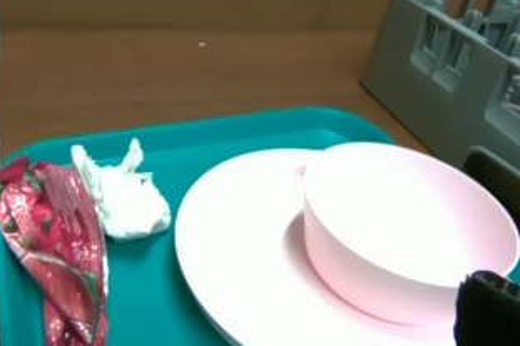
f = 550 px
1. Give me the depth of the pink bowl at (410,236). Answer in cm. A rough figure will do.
The pink bowl at (410,236) sits about 36 centimetres away.
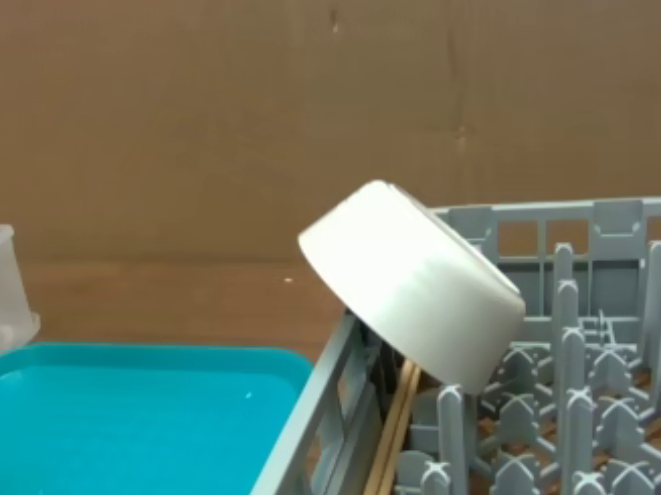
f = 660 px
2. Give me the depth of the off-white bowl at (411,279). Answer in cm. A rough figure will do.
The off-white bowl at (411,279) sits about 27 centimetres away.
